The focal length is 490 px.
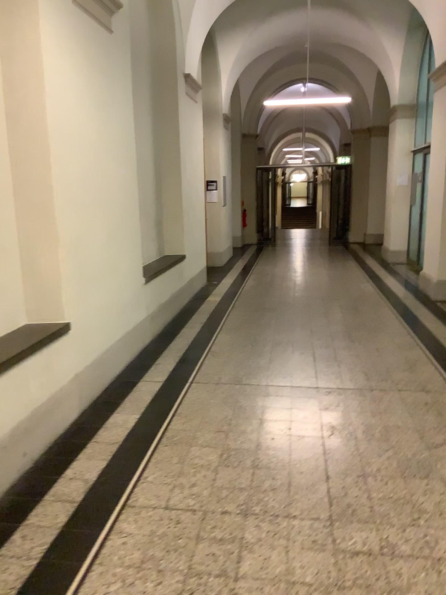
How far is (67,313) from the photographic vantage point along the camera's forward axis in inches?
130

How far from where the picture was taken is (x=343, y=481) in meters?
2.63

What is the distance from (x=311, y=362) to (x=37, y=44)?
3217mm

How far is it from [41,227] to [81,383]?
115 cm

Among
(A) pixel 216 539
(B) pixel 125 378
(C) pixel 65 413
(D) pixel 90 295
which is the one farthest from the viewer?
(B) pixel 125 378

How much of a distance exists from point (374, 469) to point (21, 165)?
2.77 metres

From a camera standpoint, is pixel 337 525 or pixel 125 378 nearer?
pixel 337 525

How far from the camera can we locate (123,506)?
8.05 ft

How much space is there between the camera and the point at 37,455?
9.64 ft

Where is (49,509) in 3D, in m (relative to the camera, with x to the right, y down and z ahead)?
(-0.86, 1.08, 2.44)

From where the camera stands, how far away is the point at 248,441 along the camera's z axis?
3.08 m

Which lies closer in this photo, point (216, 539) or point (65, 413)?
point (216, 539)

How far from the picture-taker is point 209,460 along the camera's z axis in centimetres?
287

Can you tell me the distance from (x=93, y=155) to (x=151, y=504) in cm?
248

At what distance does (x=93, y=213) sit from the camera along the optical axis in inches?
146

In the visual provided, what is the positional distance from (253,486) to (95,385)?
1711 millimetres

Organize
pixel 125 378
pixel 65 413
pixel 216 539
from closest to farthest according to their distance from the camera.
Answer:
pixel 216 539
pixel 65 413
pixel 125 378

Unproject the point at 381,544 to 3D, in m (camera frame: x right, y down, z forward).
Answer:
(0.70, 1.11, 2.17)

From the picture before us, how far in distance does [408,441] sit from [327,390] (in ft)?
2.91

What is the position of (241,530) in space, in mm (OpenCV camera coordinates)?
(90, 1097, 2273)

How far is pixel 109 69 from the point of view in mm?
4016

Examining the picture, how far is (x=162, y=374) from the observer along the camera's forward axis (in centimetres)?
425

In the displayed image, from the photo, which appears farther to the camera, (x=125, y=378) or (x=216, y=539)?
(x=125, y=378)
